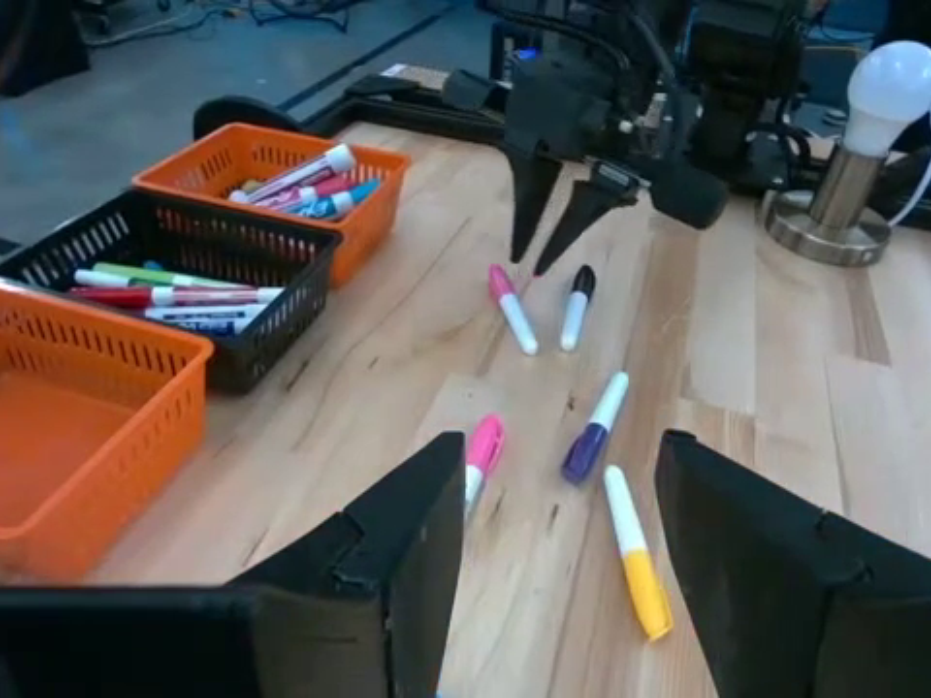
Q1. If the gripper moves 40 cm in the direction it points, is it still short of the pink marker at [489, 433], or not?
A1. No.

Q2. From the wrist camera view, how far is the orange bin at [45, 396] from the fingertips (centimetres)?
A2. 33.4 cm.

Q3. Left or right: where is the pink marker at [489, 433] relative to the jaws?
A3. Left.

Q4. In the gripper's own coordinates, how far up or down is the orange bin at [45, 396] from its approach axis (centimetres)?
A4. 7.7 cm down.

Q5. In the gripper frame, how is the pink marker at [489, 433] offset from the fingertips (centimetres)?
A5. 2.0 cm left / 9.2 cm down / 19.2 cm forward.

